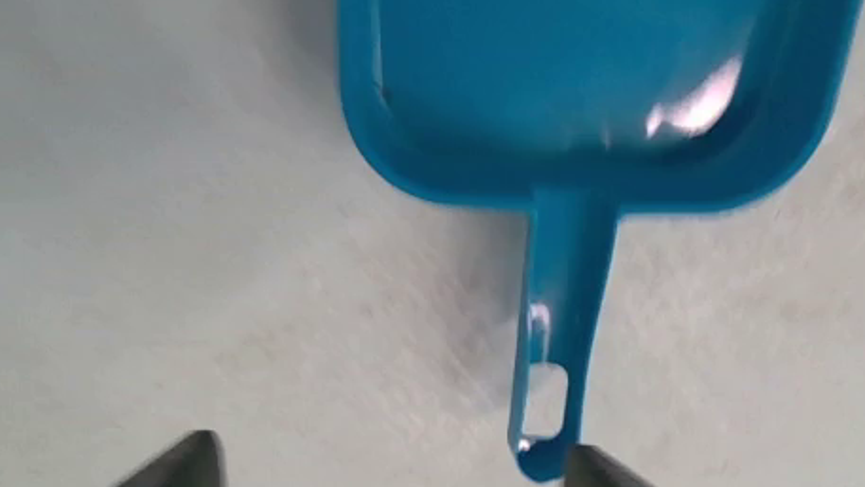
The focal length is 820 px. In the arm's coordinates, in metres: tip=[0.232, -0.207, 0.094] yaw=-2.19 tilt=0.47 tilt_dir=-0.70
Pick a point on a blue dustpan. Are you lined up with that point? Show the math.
Blue dustpan: pixel (591, 52)
Where the gripper would land: (379, 302)
Offset right in the image ≈ 0.053 m
Offset up in the image ≈ 0.065 m
Image right, in the arm's axes = (cos(yaw), sin(yaw)) = (cos(-2.19), sin(-2.19)) = (-0.580, -0.814)
Image up, in the arm's axes = (-sin(yaw), cos(yaw)) = (0.814, -0.580)
Move = offset right × image right + offset up × image up = 0.053 × (-0.580, -0.814) + 0.065 × (0.814, -0.580) = (0.022, -0.081) m
Goal = tip + move = (0.232, -0.207) + (0.022, -0.081) = (0.254, -0.288) m
Length of the move = √(0.022² + (-0.081)²) = 0.084 m
Lined up (within 0.02 m)? 0.084 ≥ 0.02, so no
